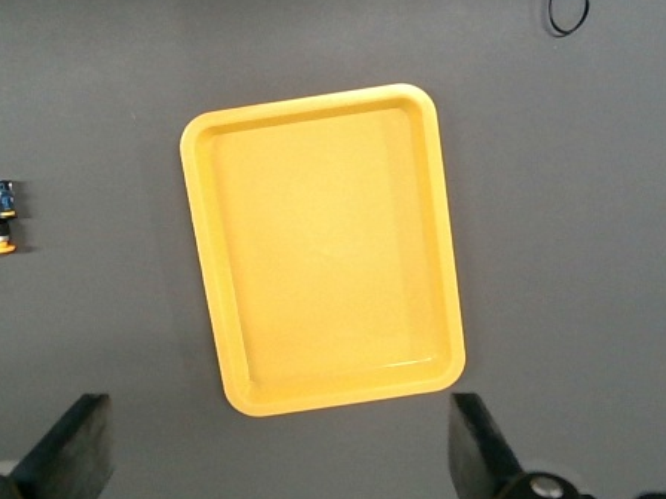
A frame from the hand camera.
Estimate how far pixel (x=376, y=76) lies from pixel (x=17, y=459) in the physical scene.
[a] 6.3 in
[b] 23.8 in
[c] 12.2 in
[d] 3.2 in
b
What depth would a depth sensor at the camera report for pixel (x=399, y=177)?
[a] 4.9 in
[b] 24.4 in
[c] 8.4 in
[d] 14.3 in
b
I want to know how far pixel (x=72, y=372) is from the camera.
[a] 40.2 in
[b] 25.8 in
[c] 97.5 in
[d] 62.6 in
b
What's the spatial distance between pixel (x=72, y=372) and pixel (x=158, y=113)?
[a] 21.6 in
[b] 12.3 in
b
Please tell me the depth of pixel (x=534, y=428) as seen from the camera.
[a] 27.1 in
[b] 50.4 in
a
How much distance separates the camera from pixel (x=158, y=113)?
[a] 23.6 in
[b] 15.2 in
a
